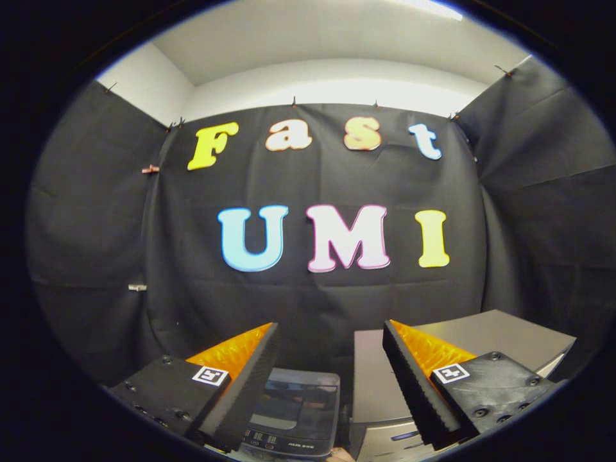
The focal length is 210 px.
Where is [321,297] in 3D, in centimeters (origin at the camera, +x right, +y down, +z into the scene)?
(5.1, 30.7, 80.9)

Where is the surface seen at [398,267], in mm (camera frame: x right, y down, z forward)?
(379, 179, 819)

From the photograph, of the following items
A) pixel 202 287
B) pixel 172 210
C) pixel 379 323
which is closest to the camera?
pixel 379 323

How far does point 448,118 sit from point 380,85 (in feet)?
1.941

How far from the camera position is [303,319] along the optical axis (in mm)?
789

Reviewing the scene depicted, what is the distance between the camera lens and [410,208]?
0.885 m

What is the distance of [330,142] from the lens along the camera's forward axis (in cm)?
100.7

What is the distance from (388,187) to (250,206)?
64.9 centimetres

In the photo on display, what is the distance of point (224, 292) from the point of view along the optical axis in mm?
841

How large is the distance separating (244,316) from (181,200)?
2.458 ft

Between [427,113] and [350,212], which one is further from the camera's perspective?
[427,113]

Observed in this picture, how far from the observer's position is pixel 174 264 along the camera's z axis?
89.0 cm

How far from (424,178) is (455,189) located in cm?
19.3

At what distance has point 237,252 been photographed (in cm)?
88.4

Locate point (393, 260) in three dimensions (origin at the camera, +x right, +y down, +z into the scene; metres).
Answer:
(0.361, 0.141, 0.830)

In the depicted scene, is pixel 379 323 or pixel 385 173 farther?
pixel 385 173

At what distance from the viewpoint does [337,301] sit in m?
0.800

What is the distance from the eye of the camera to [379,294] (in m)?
0.794

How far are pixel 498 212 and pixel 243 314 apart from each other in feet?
4.498

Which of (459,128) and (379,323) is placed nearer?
(379,323)

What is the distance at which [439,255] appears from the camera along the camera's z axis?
0.817 metres

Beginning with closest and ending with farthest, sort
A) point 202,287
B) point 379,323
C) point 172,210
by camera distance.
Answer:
1. point 379,323
2. point 202,287
3. point 172,210

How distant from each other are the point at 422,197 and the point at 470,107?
0.863m
